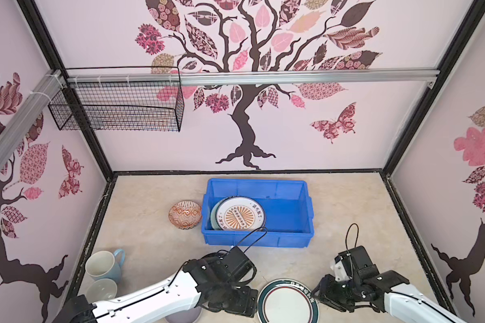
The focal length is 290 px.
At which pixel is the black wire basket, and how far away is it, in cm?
(81, 106), 99.3 cm
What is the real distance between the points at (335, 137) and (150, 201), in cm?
77.0
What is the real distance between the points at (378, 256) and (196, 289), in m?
0.714
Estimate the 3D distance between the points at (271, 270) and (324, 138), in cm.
56.9
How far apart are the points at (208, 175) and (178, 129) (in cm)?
37.3
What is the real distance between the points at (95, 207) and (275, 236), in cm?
72.6
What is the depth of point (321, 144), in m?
1.189
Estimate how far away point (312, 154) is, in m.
1.230
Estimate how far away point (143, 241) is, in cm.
103.4
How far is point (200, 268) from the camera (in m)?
0.584
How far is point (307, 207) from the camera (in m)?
0.997
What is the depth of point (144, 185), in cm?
120.3
